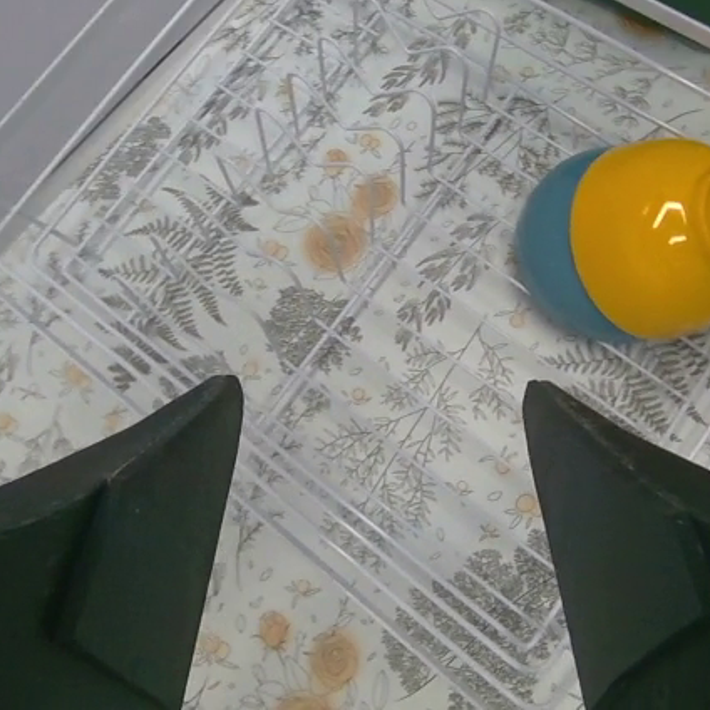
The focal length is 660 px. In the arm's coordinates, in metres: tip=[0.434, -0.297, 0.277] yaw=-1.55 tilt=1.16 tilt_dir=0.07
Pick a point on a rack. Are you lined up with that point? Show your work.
Rack: pixel (201, 226)
Spot straight below the gripper: (434, 460)
Gap right in the picture ≈ -0.156 m
Gap up in the picture ≈ 0.154 m
Picture right, in the arm's axes = (cos(yaw), sin(yaw)) = (cos(-1.55), sin(-1.55)) = (0.021, -1.000)
Picture up, in the arm's axes = (-sin(yaw), cos(yaw)) = (1.000, 0.021)
Move = gap right * picture right + gap up * picture up = -0.156 * (0.021, -1.000) + 0.154 * (1.000, 0.021) = (0.151, 0.159) m
Target = tip + move = (0.434, -0.297) + (0.151, 0.159) = (0.585, -0.138) m
Length of the move = sqrt(0.151^2 + 0.159^2) = 0.219 m
Lined up (within 0.02 m)? 0.219 >= 0.02, so no
